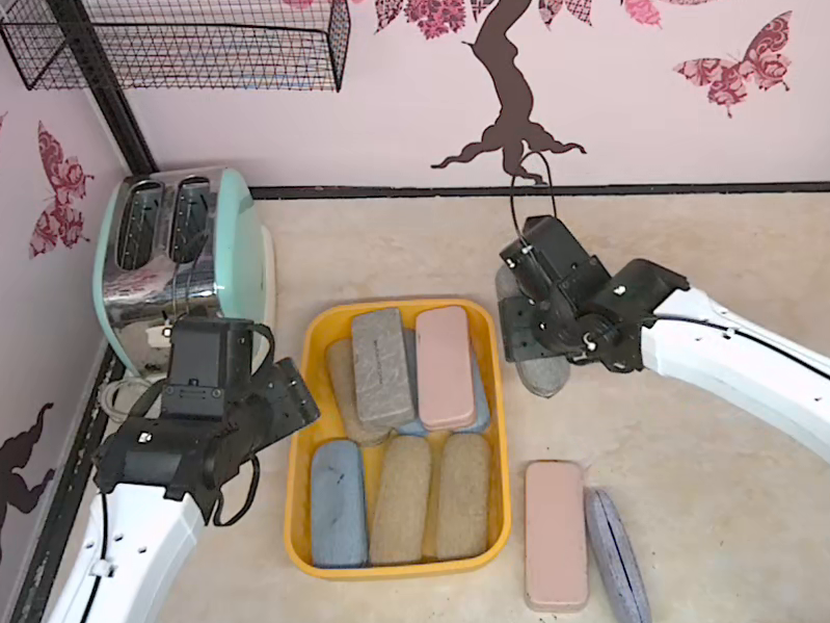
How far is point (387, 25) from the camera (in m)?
1.059
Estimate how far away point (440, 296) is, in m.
1.111
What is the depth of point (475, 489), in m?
0.876
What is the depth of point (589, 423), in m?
0.973
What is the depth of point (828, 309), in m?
1.087
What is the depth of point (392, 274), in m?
1.133
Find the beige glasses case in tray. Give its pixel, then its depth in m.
(460, 498), 0.868 m
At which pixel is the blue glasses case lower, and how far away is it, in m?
(412, 427), 0.927 m
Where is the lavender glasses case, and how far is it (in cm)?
(613, 548), 81.2 cm
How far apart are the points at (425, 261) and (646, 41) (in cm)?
45.7
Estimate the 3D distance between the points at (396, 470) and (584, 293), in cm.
36.8
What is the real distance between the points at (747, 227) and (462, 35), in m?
0.533
